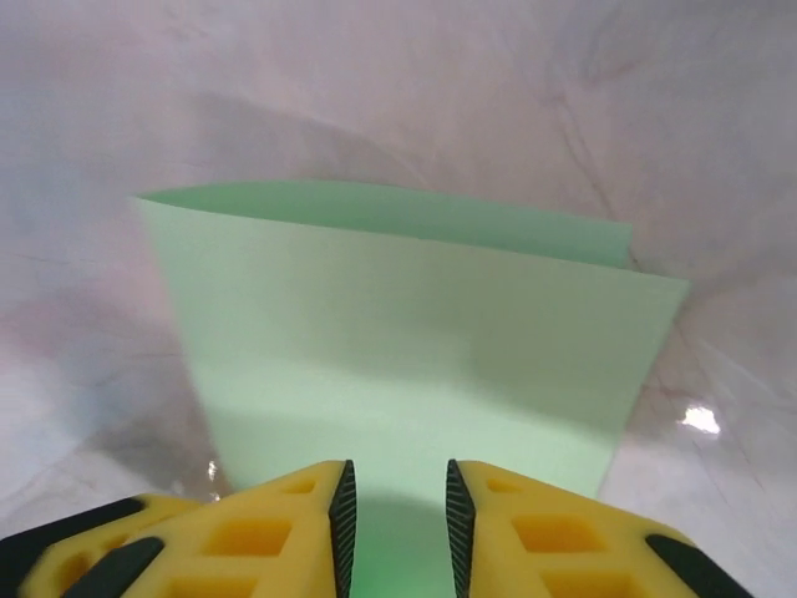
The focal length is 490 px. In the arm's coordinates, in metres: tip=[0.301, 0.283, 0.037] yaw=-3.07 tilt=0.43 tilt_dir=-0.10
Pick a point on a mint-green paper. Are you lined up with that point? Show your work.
Mint-green paper: at (400, 351)
Where the gripper would land: (445, 412)
Error right in the image: about -0.012 m
Error up in the image: about 0.014 m
Image right, in the arm's axes = (cos(yaw), sin(yaw)) = (cos(-3.07), sin(-3.07)) = (-0.997, -0.072)
Image up, in the arm's axes = (-sin(yaw), cos(yaw)) = (0.072, -0.997)
Move = error right * image right + error up * image up = -0.012 * (-0.997, -0.072) + 0.014 * (0.072, -0.997) = (0.013, -0.013) m
Goal = tip + move = (0.301, 0.283) + (0.013, -0.013) = (0.314, 0.270) m
Length of the move = sqrt(0.013^2 + (-0.013)^2) = 0.018 m
Lined up (within 0.02 m)? 0.018 < 0.02, so yes
